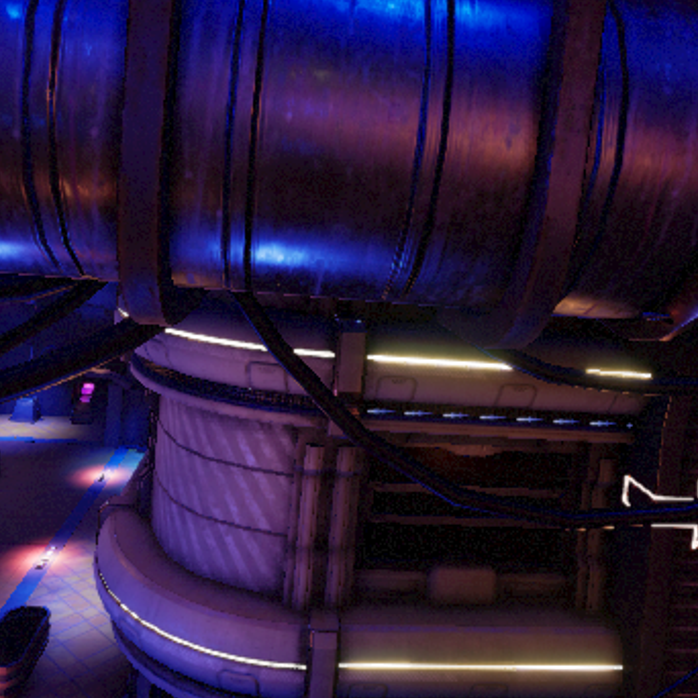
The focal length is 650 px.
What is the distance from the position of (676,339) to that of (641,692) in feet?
31.5

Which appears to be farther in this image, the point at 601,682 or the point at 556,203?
the point at 601,682

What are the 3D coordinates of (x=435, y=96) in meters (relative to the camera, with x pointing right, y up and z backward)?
(0.33, 0.96, -2.34)

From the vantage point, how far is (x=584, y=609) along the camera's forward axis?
11872mm

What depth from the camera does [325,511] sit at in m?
11.3

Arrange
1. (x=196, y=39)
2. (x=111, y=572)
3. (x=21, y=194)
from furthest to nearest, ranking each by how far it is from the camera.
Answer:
(x=111, y=572)
(x=21, y=194)
(x=196, y=39)

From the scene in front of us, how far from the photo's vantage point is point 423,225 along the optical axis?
257 centimetres

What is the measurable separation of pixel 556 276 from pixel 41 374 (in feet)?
10.3

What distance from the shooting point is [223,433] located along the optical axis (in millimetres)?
11464

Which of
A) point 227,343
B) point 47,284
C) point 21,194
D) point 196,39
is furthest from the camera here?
point 227,343

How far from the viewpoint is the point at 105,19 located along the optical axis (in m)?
2.19

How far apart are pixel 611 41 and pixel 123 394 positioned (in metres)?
29.9

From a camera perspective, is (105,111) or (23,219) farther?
(23,219)

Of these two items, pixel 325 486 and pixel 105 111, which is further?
pixel 325 486

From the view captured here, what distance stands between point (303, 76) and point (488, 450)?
32.9 feet

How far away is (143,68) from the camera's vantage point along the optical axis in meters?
2.09

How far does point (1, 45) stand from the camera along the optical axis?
7.13 ft

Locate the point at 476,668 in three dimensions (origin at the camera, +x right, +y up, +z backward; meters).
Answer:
(2.01, -4.81, -11.13)

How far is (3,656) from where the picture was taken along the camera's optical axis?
52.4 ft

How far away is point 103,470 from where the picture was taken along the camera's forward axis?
27.9 meters

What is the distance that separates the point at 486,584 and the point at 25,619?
11.6 metres

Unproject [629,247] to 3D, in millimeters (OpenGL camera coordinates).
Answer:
(1183, 435, -2677)

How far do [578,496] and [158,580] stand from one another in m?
7.24
